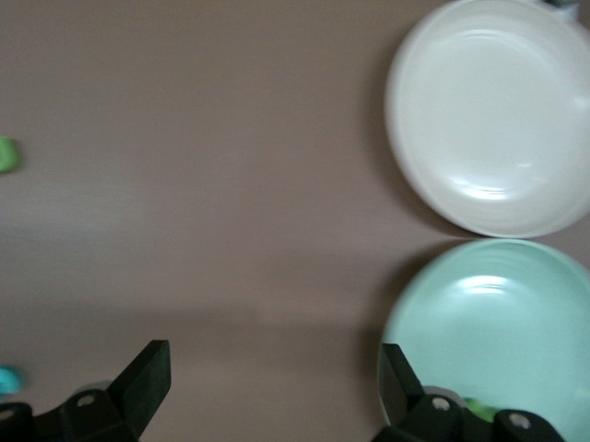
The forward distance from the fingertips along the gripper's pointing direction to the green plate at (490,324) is 13 centimetres.
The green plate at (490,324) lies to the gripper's right.
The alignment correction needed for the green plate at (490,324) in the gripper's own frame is 17 centimetres to the right and 3 centimetres down.
